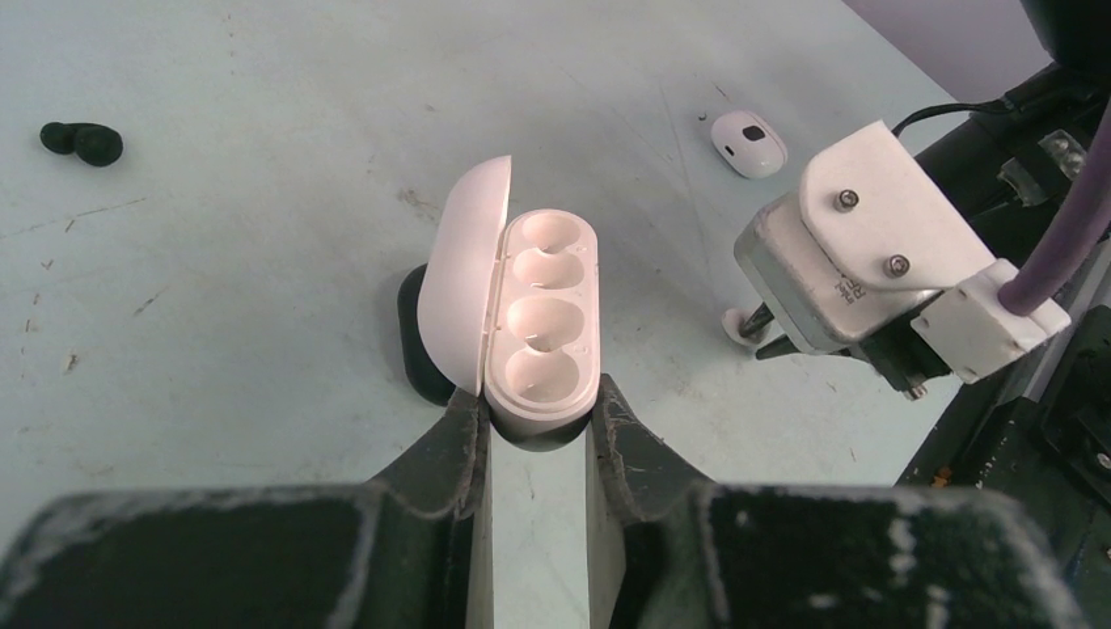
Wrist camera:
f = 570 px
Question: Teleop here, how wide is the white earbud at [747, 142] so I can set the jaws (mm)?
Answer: It's about 55 mm across.

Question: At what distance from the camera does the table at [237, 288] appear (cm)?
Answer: Estimated at 23.4 cm.

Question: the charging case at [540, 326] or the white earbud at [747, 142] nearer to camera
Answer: The charging case is nearer.

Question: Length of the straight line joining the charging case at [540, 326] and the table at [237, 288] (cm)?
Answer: It's about 17.0 cm.

